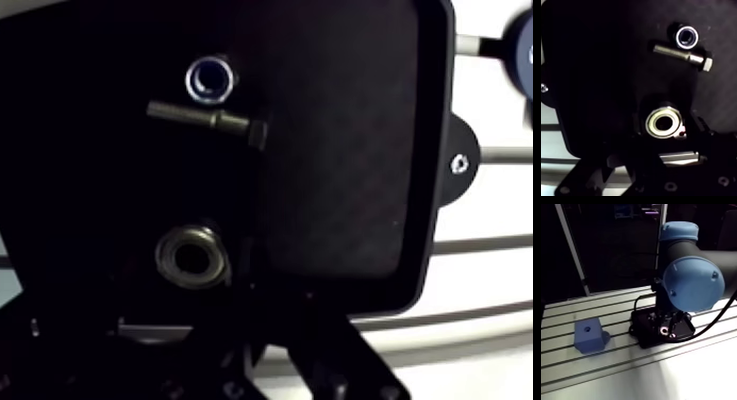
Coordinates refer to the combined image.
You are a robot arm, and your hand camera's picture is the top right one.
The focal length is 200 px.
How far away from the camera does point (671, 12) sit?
14.1cm

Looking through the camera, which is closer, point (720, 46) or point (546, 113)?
point (720, 46)

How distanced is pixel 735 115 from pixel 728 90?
32 mm

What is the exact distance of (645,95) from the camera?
0.172m

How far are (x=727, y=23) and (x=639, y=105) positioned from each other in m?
0.105

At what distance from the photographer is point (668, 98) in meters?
0.175

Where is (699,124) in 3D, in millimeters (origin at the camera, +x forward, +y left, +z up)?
(151, -47, -21)

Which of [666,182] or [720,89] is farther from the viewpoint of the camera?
[720,89]

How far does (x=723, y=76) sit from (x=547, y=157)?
0.208m

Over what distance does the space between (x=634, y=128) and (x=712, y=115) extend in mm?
86

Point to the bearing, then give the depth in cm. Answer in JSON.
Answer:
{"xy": [664, 122], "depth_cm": 18.2}

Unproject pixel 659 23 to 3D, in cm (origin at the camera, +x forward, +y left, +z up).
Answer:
(14.5, -1.6, 5.6)

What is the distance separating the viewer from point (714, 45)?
0.508 ft

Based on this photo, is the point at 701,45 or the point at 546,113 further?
the point at 546,113

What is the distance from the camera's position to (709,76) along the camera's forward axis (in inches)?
6.60

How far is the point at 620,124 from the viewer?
0.605 ft

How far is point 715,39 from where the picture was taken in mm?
153

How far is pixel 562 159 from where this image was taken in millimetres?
217
